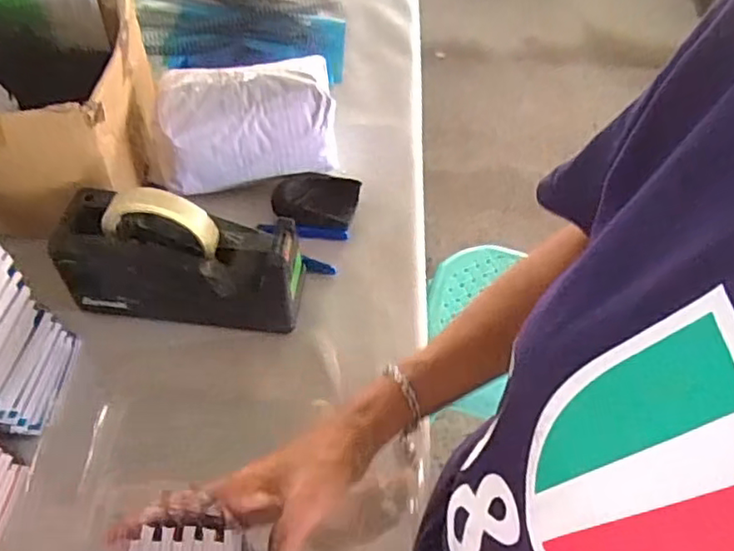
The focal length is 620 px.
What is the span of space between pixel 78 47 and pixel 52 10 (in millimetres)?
45

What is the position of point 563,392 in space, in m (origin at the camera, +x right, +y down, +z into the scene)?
(0.081, 0.048, 0.256)

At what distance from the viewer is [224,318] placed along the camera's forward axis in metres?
0.556

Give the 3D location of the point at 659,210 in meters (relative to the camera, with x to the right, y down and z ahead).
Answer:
(0.109, -0.024, 0.232)

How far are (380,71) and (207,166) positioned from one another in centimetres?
30.6

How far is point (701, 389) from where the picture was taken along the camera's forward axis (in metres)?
0.202

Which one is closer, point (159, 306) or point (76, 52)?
point (159, 306)

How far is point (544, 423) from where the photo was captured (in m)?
0.264

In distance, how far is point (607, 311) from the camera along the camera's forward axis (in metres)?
0.242

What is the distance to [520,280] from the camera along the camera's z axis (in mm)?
420

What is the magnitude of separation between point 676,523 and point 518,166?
177.4 cm

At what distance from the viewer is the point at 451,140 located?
6.159 feet

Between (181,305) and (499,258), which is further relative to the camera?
(499,258)

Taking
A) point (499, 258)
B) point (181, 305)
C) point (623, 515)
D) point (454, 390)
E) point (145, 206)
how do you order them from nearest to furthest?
point (623, 515), point (454, 390), point (145, 206), point (181, 305), point (499, 258)

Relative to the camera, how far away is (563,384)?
256 millimetres

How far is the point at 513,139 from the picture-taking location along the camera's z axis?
1948 mm

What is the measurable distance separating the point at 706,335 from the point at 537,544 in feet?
0.378

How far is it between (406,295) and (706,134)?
39.6 centimetres

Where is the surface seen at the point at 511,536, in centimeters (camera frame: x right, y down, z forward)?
(6.7, 12.1, 28.9)

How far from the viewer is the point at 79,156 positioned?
52.5 cm

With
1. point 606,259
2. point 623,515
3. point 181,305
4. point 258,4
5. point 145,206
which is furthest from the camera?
point 258,4

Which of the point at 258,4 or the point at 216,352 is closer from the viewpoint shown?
the point at 216,352

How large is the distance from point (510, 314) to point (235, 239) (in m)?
0.249
